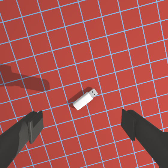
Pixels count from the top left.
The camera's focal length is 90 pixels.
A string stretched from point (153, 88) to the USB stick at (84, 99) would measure 13 cm.
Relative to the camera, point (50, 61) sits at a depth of 15 cm.
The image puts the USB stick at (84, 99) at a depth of 15 cm.
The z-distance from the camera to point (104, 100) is 16 cm.
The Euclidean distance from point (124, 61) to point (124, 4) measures 9 cm.
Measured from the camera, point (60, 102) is 16 cm away.
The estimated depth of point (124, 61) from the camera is 16 cm.
